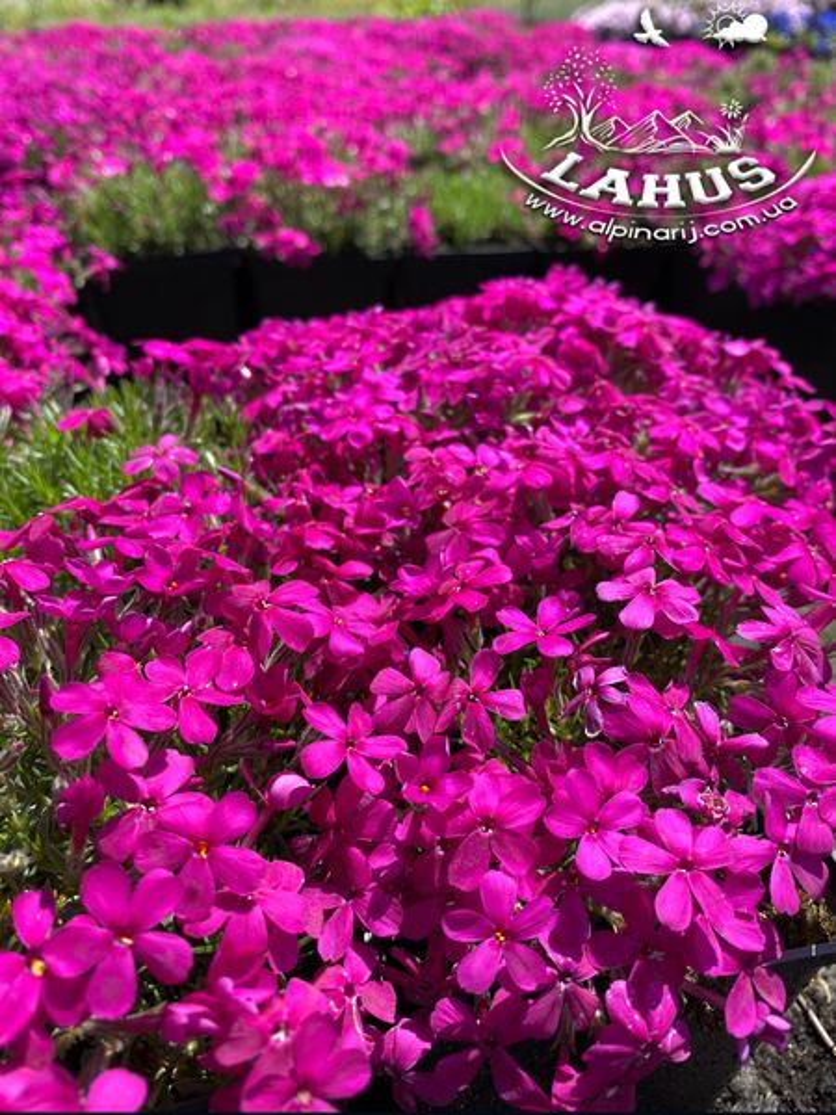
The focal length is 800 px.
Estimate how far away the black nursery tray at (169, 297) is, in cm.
65.0
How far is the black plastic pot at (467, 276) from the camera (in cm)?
66.7
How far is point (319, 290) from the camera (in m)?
0.662
